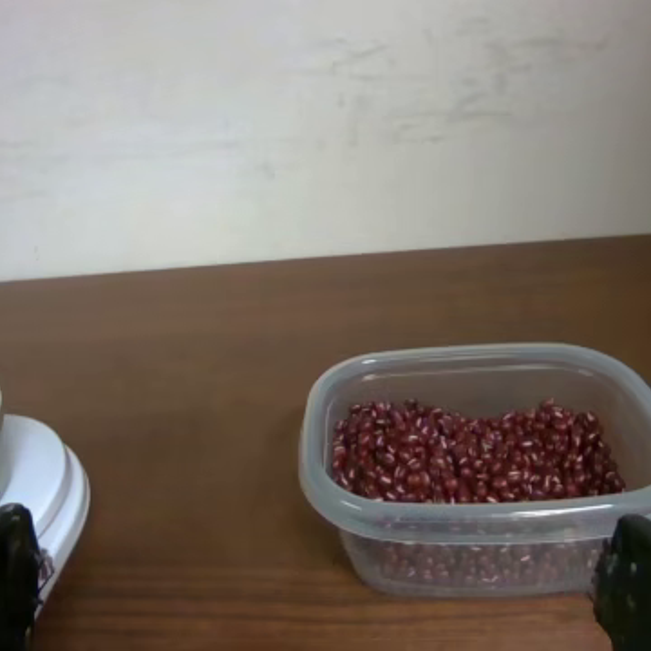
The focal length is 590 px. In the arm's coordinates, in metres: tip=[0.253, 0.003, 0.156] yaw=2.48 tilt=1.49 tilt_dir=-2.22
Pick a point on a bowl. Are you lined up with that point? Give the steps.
Bowl: pixel (536, 541)
Spot straight below the gripper: below the image
Offset right in the image ≈ 0.066 m
Offset up in the image ≈ 0.086 m
Image right, in the arm's axes = (cos(yaw), sin(yaw)) = (cos(2.48), sin(2.48)) = (-0.789, 0.614)
Image up, in the arm's axes = (-sin(yaw), cos(yaw)) = (-0.614, -0.789)
Move = offset right · image right + offset up · image up = 0.066 · (-0.789, 0.614) + 0.086 · (-0.614, -0.789) = (-0.105, -0.027) m
New position = tip + move = (0.253, 0.003) + (-0.105, -0.027) = (0.148, -0.024) m
Length of the move = √((-0.105)² + (-0.027)²) = 0.108 m
Lined up (within 0.02 m)? 0.108 ≥ 0.02, so no
